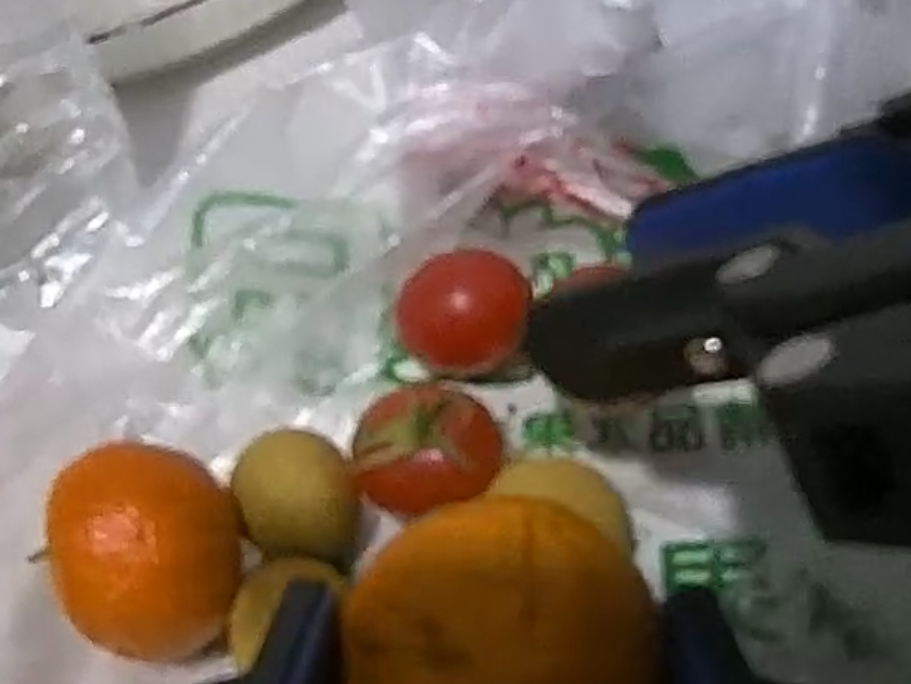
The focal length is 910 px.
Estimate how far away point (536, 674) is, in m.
0.10
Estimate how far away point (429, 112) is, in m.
0.17
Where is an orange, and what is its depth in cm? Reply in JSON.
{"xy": [503, 659], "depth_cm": 10.0}
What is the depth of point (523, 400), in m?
0.19
